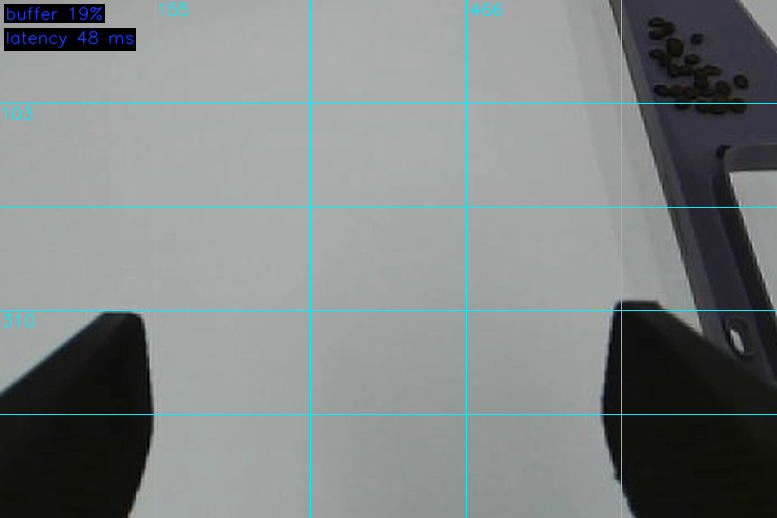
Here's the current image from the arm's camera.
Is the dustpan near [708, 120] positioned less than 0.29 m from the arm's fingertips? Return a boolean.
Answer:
False
